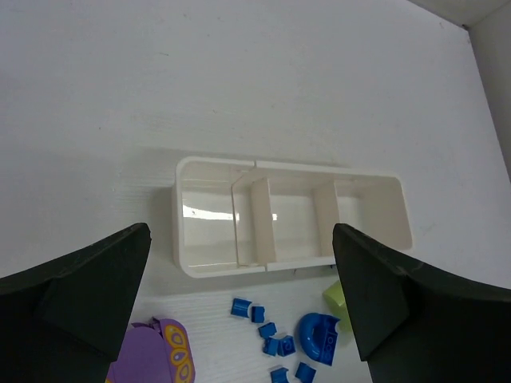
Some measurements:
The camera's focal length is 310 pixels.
- From the fingertips, how far forward (along the gripper axis) is the white divided tray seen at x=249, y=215? I need it in cm. Reply in plain English.
- 11.2 centimeters from the fingertips.
